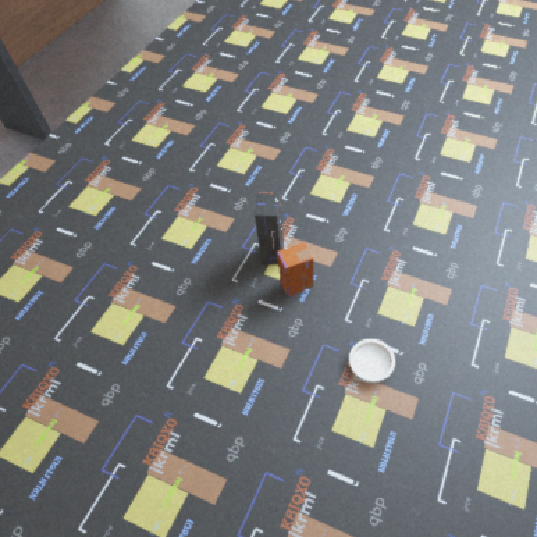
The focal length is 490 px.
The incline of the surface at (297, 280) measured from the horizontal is 90°.
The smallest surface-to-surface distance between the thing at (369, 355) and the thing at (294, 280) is 0.10 meters.
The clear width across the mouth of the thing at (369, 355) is 0.04 meters.
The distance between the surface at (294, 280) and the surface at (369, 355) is 0.13 meters.
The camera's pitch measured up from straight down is 36°.
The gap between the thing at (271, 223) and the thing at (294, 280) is 0.02 meters.
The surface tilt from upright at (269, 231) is 0°.
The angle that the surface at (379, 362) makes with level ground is 0°.
